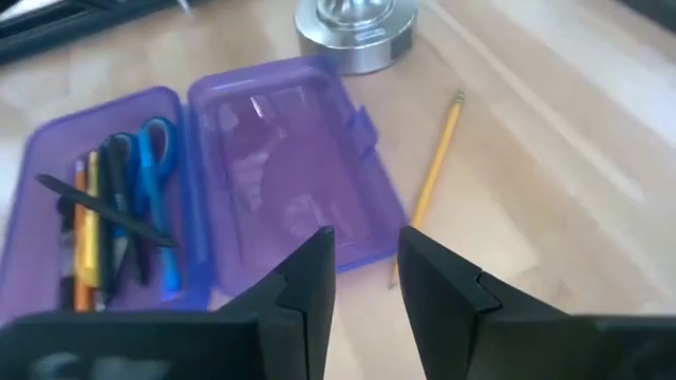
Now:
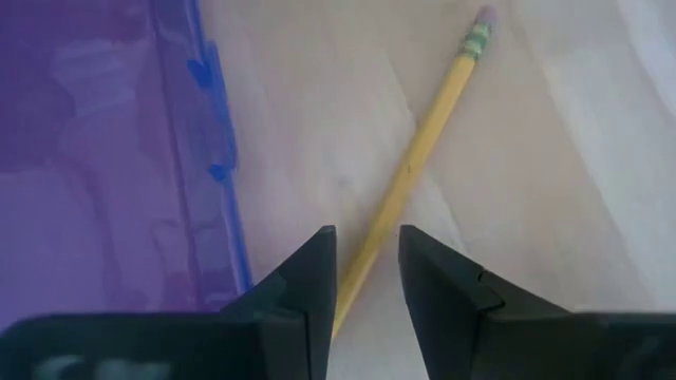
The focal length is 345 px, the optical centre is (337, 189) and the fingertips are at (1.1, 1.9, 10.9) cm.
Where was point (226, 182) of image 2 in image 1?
[373, 153]
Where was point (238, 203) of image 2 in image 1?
[386, 161]
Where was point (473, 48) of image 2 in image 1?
[459, 100]
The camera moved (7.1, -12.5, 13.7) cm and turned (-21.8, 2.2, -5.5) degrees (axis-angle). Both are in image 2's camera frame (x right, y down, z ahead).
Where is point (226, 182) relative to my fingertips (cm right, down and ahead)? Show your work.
Same point in image 1: (373, 153)
Lens distortion: small
Corrected for the turn = (373, 153) rotated by (21.8, -2.2, 5.5) degrees = (374, 12)
Parallax in y = 12 - 182 = -170 px
Pixels from centre = 12 - 189 = -177 px
Depth = (focal length * move down - pixels from centre * move ahead) / parallax = (345 * (-12.5) - (-177) * 13.7) / (-170) = (-4312.5 - (-2424.9)) / (-170) = -1887.6 / (-170) = 11.1 cm
Right of the camera = (x - centre x) * depth / focal length = (226 - 337) * 11.1 / 345 = -3.6 cm
Down from the camera = (y - centre y) * depth / focal length = (182 - 189) * 11.1 / 345 = -0.2 cm
Offset = (right, down, depth) - fingertips = (-3.6, -0.2, 11.1) - (1.1, 1.9, 10.9) = (-4.7, -2.1, 0.2) cm
Between the fingers? no
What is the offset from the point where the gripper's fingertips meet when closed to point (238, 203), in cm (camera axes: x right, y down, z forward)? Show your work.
Same point in image 1: (386, 161)
Lens distortion: small
Corrected for the turn = (386, 161) rotated by (21.8, -2.2, 5.5) degrees = (387, 23)
Parallax in y = 23 - 203 = -180 px
Pixels from centre = 23 - 189 = -166 px
Depth = (focal length * move down - pixels from centre * move ahead) / parallax = (345 * (-12.5) - (-166) * 13.7) / (-180) = (-4312.5 - (-2274.2)) / (-180) = -2038.3 / (-180) = 11.3 cm
Right of the camera = (x - centre x) * depth / focal length = (238 - 337) * 11.3 / 345 = -3.2 cm
Down from the camera = (y - centre y) * depth / focal length = (203 - 189) * 11.3 / 345 = 0.5 cm
Offset = (right, down, depth) - fingertips = (-3.2, 0.5, 11.3) - (1.1, 1.9, 10.9) = (-4.3, -1.4, 0.4) cm
Between the fingers? maybe
